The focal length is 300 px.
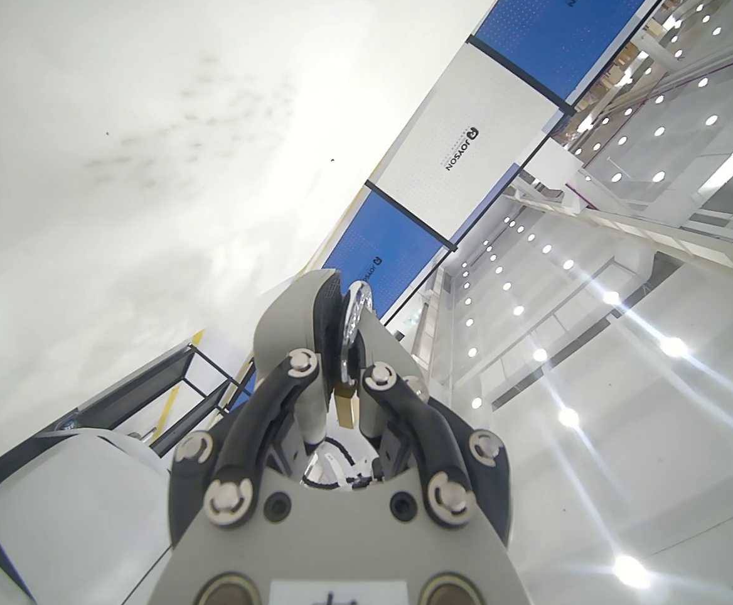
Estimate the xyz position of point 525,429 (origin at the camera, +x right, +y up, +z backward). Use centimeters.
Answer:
(439.6, -350.3, -841.2)

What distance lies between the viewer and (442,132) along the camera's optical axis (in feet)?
8.617

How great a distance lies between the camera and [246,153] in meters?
0.212

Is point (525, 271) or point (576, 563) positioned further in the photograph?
point (525, 271)

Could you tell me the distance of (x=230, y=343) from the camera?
10.001 feet

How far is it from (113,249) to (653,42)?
41.935ft

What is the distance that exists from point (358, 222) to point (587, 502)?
819.4 cm

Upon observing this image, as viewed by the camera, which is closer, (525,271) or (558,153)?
(558,153)

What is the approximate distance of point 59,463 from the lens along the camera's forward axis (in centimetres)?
33.7

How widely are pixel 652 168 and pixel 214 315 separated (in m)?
11.979

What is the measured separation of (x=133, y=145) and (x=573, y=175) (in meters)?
11.634

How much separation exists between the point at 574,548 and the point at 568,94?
8689 millimetres

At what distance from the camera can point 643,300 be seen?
7.759 m

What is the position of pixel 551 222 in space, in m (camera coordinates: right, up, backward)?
(6.761, 2.904, -11.091)

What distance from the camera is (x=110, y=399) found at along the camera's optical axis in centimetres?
162.9

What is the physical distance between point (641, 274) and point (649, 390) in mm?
3256

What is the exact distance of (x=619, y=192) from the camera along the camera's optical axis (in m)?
9.012

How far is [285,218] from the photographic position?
364 millimetres

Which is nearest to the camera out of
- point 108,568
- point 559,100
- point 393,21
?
point 393,21

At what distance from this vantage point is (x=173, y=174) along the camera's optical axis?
0.167 metres

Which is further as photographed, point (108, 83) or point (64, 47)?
point (108, 83)

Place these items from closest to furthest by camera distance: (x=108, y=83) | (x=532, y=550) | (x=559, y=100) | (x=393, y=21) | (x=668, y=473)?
1. (x=108, y=83)
2. (x=393, y=21)
3. (x=559, y=100)
4. (x=668, y=473)
5. (x=532, y=550)

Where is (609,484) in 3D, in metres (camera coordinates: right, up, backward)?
(5.392, -4.017, -6.553)
